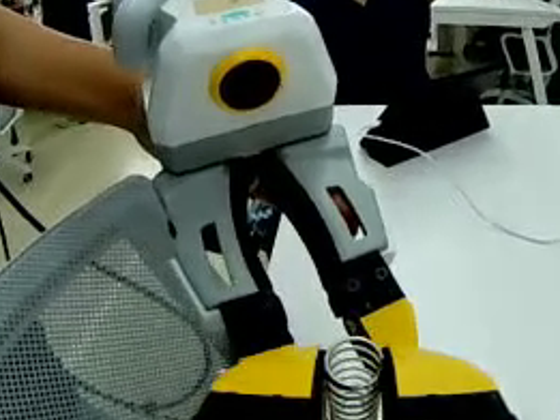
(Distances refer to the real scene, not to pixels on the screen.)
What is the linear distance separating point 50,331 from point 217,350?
0.156m

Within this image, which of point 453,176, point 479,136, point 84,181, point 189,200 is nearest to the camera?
point 189,200

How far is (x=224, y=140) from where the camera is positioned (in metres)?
0.174

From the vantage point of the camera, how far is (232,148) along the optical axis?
0.180 m

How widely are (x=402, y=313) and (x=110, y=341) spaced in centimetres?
21.8

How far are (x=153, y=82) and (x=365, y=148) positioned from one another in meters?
0.511

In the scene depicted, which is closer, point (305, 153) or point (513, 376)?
point (305, 153)

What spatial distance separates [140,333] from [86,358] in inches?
2.03

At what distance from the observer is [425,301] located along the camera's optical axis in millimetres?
391

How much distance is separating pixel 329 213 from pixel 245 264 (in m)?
0.039

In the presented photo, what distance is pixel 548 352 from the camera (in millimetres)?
313

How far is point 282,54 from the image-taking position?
0.148m

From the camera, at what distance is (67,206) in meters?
2.097

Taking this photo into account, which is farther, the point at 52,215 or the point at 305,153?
the point at 52,215

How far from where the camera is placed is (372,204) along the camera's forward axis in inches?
7.09

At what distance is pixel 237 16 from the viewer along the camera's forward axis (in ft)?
0.469

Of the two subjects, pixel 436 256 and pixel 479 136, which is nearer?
pixel 436 256

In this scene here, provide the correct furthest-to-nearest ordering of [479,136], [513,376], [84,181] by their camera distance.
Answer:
[84,181] > [479,136] > [513,376]

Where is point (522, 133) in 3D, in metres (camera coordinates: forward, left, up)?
(0.653, -0.391, 0.116)

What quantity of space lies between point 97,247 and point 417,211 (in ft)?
1.171

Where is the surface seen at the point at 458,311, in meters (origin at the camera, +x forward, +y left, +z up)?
(0.374, -0.153, -0.095)

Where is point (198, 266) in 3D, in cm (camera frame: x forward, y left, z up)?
(17.1, 3.1, -2.2)

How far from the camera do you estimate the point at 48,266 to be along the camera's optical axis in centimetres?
26.6
